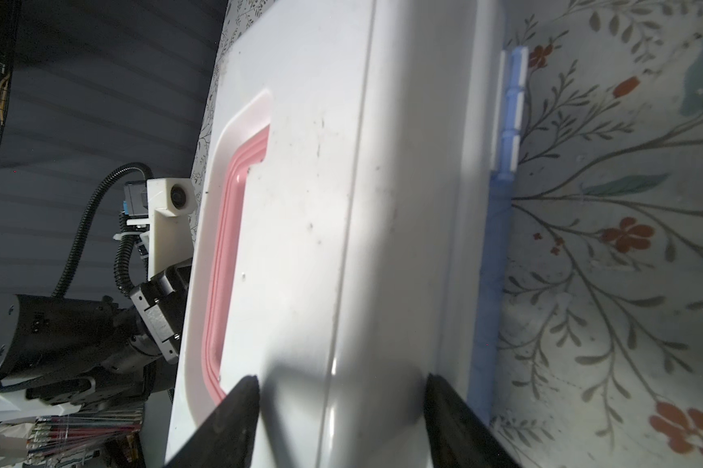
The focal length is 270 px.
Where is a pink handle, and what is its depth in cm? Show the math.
Location: (252, 150)
Edge pixels: (207, 389), (250, 139)
Size in the image = √((250 - 207)² + (389 - 139)²) = 254 px
Actual size ≈ 12.4 cm
Depth = focal length · actual size / size in the image = 270 · 12.4 / 254 = 13.2 cm
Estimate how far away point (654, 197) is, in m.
0.122
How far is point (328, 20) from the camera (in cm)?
8.5
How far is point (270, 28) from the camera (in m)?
0.116
